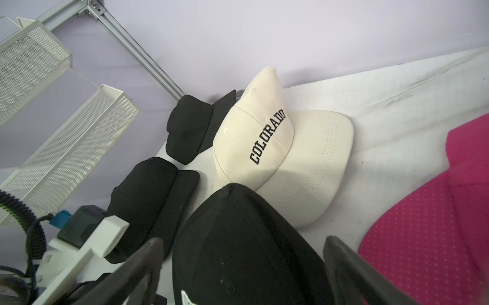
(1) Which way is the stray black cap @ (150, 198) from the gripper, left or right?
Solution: left
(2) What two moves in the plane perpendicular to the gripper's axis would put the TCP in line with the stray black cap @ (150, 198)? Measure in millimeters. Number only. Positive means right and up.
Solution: -191, -156
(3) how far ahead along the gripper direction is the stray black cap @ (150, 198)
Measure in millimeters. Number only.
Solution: 210
